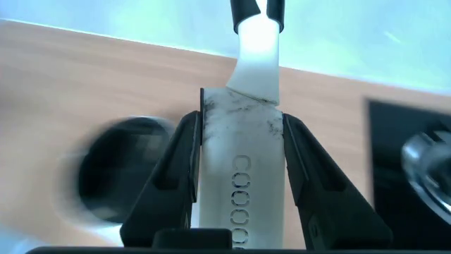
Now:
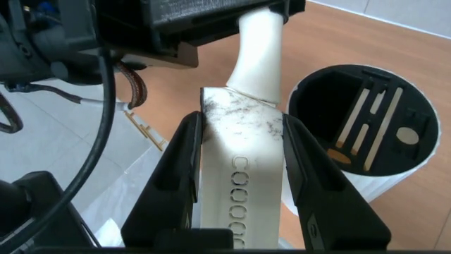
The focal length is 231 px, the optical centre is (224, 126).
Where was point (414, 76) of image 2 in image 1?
hidden
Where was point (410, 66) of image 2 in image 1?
hidden
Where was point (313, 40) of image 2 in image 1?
[161, 84]
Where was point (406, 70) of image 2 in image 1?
hidden
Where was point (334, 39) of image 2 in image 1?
[179, 80]
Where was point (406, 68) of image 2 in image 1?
hidden
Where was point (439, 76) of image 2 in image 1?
hidden
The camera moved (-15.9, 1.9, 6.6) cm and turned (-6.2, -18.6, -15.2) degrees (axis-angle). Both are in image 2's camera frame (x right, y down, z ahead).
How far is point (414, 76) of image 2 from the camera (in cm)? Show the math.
Same point in image 1: hidden, so can't triangulate
Depth ≈ 50.9 cm
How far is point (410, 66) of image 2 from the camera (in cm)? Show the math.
Same point in image 1: hidden, so can't triangulate
Depth ≈ 52.8 cm
